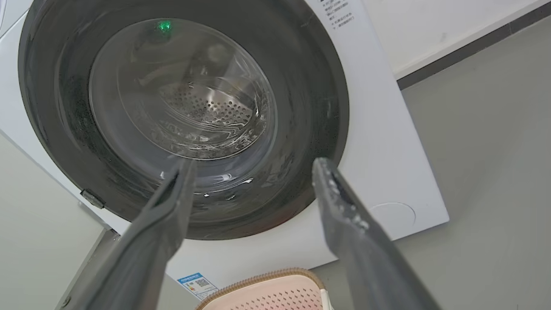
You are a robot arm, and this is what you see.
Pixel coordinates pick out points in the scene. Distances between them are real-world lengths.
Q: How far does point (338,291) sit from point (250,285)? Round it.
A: 20 cm
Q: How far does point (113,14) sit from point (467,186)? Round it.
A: 77 cm
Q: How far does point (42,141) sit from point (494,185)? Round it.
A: 89 cm
